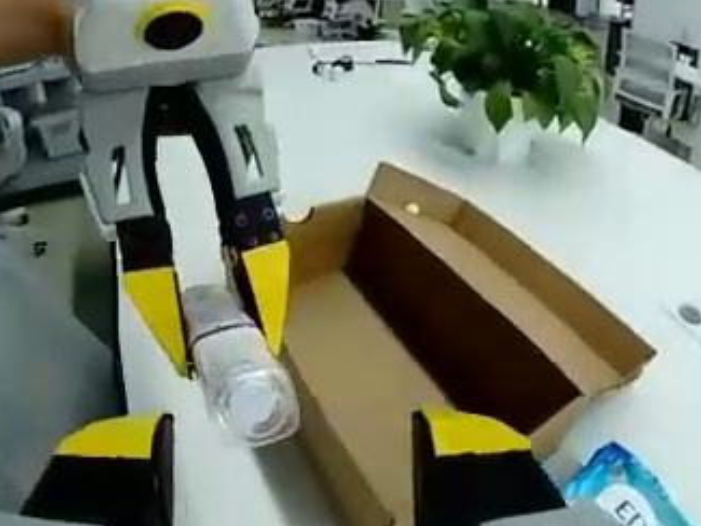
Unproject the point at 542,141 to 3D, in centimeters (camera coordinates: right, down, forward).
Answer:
(41.0, -24.4, 87.3)

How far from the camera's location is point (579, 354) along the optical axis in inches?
15.42

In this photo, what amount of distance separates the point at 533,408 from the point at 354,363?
16.1cm

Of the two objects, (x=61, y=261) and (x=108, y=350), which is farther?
(x=61, y=261)

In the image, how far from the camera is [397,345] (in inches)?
16.26

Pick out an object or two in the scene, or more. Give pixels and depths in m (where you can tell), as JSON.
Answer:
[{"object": "bottle", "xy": [238, 376], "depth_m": 0.136}, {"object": "potted plant", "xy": [516, 63], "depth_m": 0.624}, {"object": "shoe box", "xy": [462, 343], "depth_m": 0.368}, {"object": "wipes pack", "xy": [639, 509]}]

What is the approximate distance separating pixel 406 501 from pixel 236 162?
9.92 inches

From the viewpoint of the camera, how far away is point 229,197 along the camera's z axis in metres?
0.187

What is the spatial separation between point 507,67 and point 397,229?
1.297 feet

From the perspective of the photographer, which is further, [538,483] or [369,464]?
[369,464]

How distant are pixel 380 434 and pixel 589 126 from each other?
1.941ft

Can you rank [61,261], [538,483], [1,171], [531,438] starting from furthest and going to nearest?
[61,261], [1,171], [531,438], [538,483]

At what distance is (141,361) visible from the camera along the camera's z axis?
0.374m

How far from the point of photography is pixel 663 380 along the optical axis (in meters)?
0.373

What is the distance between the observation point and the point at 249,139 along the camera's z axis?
18.9 centimetres

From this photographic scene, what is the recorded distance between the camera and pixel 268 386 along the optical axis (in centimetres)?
13.9

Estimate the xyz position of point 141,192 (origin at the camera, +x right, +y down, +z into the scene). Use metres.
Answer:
(-0.084, -0.028, 0.169)

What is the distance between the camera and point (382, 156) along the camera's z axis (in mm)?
762
